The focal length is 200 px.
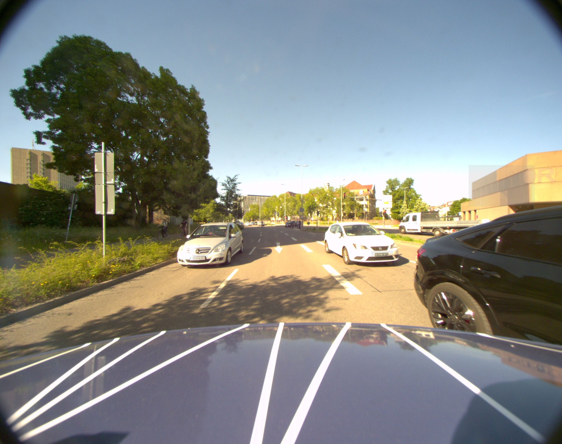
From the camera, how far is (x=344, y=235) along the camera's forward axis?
7250 mm

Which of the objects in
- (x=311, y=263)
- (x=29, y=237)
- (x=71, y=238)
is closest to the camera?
(x=311, y=263)

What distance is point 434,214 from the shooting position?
58.8 ft

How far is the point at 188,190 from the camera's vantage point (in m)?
11.6

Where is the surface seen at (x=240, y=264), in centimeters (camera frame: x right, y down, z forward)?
(-166, 162, 789)

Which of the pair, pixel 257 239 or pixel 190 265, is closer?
pixel 190 265

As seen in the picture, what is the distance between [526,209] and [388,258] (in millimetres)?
28489

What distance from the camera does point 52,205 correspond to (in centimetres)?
2005

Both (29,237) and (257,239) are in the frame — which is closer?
(29,237)

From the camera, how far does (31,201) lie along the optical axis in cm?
1921

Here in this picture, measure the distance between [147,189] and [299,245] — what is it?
1550 centimetres

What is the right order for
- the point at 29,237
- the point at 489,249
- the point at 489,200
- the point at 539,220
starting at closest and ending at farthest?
the point at 489,249, the point at 29,237, the point at 539,220, the point at 489,200

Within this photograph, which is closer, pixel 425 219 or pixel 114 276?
pixel 114 276

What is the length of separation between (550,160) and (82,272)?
3384 cm

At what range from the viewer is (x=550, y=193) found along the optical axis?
18364 mm

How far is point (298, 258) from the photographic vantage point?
9018 mm

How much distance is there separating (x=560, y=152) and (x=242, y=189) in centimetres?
3069

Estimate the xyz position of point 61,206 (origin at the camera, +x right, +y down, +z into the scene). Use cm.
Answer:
(-2316, -183, 2070)

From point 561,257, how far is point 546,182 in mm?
27382

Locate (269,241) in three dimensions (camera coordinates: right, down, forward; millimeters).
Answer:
(-1110, 1443, 16832)

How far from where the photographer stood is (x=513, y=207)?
2201 centimetres

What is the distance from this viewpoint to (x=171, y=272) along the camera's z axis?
7.08 m

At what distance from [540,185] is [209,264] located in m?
29.9
